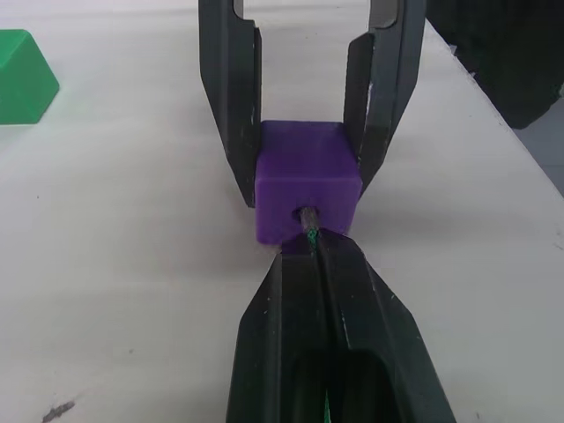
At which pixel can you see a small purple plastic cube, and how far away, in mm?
[306,181], 91 mm

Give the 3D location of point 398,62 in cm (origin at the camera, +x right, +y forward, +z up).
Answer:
(2.9, 8.7, 3.7)

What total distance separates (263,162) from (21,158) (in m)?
0.111

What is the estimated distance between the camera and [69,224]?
11.8 centimetres

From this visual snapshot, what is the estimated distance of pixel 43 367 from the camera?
0.090 m

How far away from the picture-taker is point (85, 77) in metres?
0.177

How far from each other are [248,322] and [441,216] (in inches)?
3.30

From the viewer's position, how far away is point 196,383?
87mm

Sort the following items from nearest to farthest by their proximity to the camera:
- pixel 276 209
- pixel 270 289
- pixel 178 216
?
pixel 270 289
pixel 276 209
pixel 178 216

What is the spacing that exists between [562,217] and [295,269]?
108 millimetres

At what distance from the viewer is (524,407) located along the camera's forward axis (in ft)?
0.275

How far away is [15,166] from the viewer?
0.138 metres

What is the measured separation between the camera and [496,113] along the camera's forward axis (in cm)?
16.1

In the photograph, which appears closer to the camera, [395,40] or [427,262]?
[395,40]

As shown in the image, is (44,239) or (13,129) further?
(13,129)

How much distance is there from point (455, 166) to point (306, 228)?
0.255 ft

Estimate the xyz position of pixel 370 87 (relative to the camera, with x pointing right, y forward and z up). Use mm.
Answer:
(23, 89, 32)

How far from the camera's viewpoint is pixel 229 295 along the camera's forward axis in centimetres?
10.1
